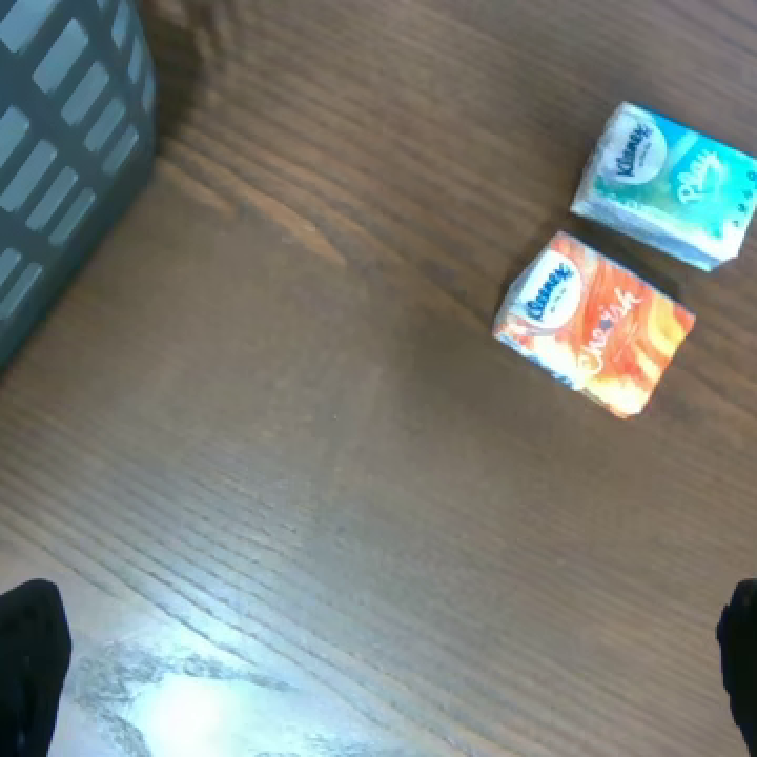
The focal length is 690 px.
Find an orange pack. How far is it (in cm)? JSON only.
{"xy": [585, 322], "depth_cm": 29.9}
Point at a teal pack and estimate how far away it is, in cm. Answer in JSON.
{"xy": [669, 188], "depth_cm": 30.6}
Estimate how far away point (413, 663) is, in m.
0.305
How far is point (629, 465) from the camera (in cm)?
31.9
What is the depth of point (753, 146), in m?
0.342
